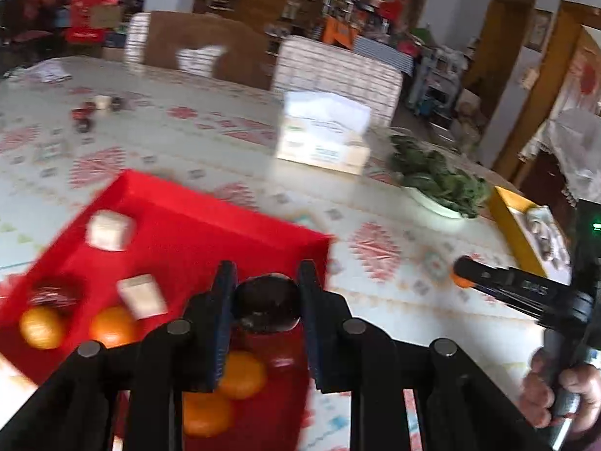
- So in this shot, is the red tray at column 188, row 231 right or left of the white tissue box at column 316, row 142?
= left
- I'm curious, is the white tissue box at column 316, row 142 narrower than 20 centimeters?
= Yes
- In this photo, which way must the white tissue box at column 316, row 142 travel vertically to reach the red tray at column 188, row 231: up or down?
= down
